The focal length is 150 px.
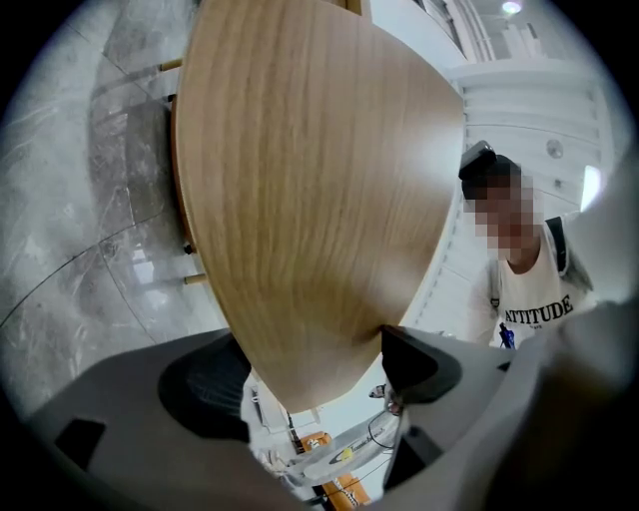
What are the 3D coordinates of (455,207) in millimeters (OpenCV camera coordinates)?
(1863, -629, 1571)

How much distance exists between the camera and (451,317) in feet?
6.42

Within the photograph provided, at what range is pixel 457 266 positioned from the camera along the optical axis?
5.995 ft

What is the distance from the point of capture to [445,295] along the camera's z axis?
6.760 feet

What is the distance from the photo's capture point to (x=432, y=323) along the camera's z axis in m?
2.32

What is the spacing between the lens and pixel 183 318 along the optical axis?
0.49 meters

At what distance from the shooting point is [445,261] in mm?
1984

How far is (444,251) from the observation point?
6.042 ft

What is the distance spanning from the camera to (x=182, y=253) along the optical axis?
0.60 meters
